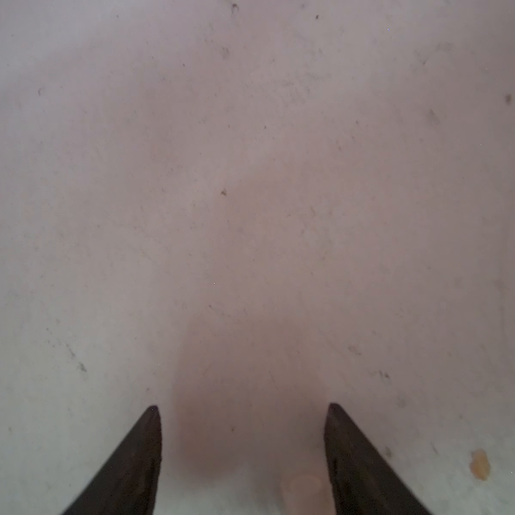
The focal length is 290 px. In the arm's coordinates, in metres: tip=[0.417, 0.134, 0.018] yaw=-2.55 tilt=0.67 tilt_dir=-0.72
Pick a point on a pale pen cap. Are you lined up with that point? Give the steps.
Pale pen cap: at (303, 488)
Going straight down, the gripper lands at: (239, 411)
Gap right in the image ≈ 0.022 m
Gap up in the image ≈ -0.022 m
Image right, in the arm's axes = (cos(yaw), sin(yaw)) = (cos(-2.55), sin(-2.55)) = (-0.830, -0.558)
Image up, in the arm's axes = (-sin(yaw), cos(yaw)) = (0.558, -0.830)
Move = gap right × image right + gap up × image up = 0.022 × (-0.830, -0.558) + (-0.022) × (0.558, -0.830) = (-0.031, 0.006) m
Goal = tip + move = (0.417, 0.134) + (-0.031, 0.006) = (0.386, 0.140) m
Distance to move = √((-0.031)² + 0.006²) = 0.032 m
Lined up (within 0.02 m)? 0.032 ≥ 0.02, so no
